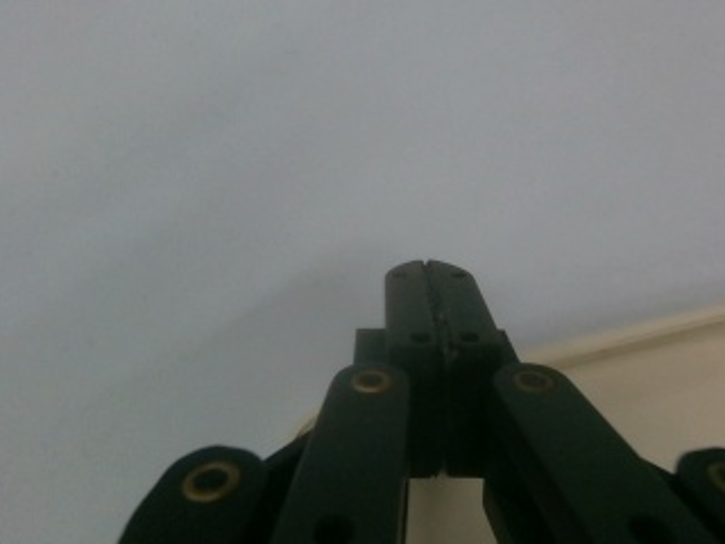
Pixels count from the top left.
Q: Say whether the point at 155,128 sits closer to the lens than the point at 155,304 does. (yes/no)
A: No.
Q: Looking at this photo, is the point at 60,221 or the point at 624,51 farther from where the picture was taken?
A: point at 624,51
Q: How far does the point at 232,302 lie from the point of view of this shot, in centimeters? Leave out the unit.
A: 12.4
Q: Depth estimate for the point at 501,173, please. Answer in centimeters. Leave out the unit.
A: 14.3
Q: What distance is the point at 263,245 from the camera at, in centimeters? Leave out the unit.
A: 13.0
